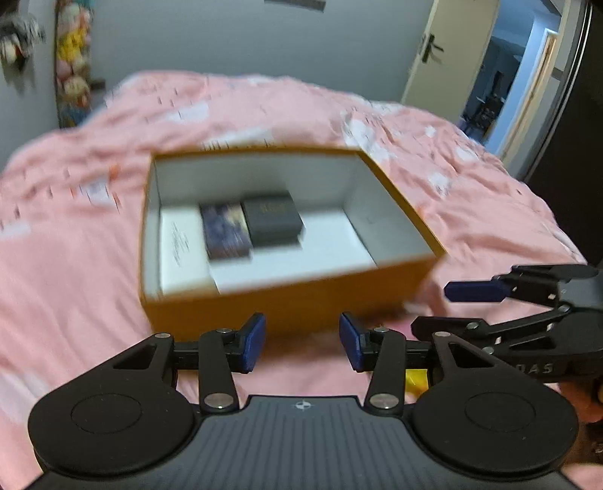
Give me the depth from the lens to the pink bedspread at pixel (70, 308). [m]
Looks like 0.178 m.
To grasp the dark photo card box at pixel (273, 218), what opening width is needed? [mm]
Best guess: 75 mm.
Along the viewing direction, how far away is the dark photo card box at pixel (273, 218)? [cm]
Maybe 37.3 cm.
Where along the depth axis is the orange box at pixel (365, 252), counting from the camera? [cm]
I'd say 41.5 cm.
